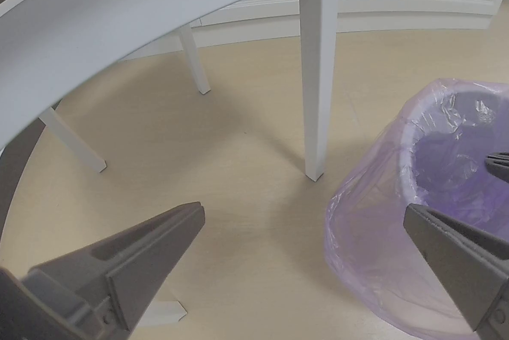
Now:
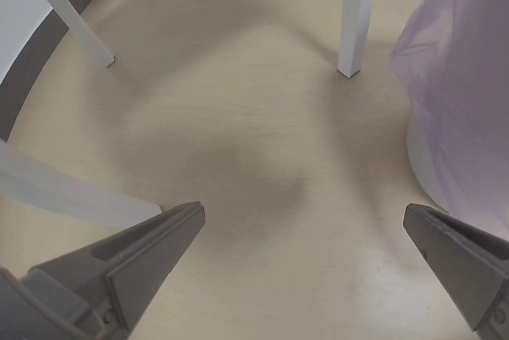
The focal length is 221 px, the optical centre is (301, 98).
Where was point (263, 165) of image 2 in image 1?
[258, 263]
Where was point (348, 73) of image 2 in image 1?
[314, 177]
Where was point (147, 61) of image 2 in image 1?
[139, 170]
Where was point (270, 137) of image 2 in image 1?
[260, 240]
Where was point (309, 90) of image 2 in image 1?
[285, 196]
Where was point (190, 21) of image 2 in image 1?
[173, 129]
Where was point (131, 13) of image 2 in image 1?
[113, 113]
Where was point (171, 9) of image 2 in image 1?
[152, 113]
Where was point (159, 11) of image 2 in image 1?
[141, 114]
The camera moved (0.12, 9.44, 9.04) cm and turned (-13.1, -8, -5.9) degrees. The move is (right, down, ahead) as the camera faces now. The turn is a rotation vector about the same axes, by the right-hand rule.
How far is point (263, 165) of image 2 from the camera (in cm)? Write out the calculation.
Match in image 1: (258, 263)
Lens distortion: too large to triangulate
Depth by eye ≈ 25.8 cm
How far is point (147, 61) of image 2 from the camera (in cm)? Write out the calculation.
Match in image 1: (139, 170)
Lens distortion: too large to triangulate
Depth by eye ≈ 37.7 cm
